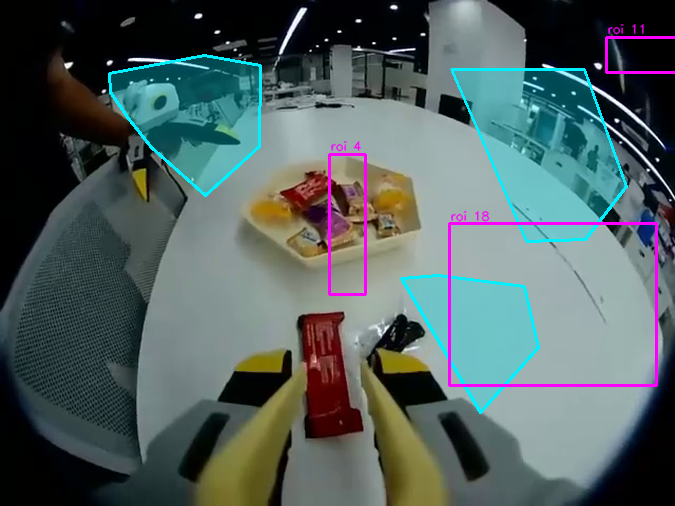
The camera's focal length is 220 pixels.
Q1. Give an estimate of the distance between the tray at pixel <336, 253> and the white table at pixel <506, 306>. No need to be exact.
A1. approx. 7 inches

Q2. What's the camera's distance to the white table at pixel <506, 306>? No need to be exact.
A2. approx. 7 inches

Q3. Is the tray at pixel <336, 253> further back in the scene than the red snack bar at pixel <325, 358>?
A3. yes

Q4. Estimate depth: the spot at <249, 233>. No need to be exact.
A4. approx. 10 inches

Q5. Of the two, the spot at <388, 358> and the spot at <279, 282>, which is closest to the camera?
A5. the spot at <388, 358>

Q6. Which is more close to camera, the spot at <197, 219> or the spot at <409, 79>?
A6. the spot at <197, 219>

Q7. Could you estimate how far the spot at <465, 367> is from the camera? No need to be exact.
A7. approx. 5 inches

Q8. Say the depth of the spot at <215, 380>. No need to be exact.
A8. approx. 5 inches

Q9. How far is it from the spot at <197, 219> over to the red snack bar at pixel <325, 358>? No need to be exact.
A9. approx. 11 inches

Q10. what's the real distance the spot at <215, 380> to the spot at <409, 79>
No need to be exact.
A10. approx. 260 inches

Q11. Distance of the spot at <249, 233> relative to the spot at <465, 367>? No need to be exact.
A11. approx. 10 inches

